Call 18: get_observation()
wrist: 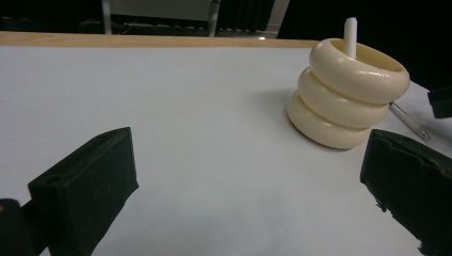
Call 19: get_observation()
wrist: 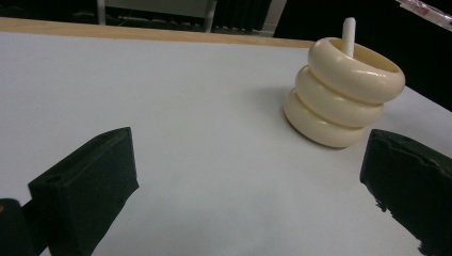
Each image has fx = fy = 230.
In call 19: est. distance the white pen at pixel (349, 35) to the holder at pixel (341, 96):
8.1 cm.
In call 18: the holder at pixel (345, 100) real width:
13.0 cm.
